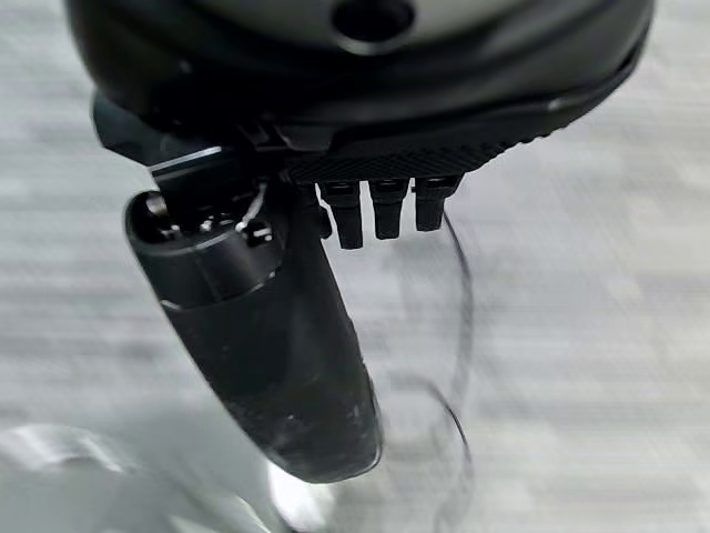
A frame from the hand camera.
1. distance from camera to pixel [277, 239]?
7.7 cm
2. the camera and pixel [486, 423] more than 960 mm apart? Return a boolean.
false
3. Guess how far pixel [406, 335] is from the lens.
60.9 cm
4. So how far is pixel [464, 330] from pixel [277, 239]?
58.7 cm
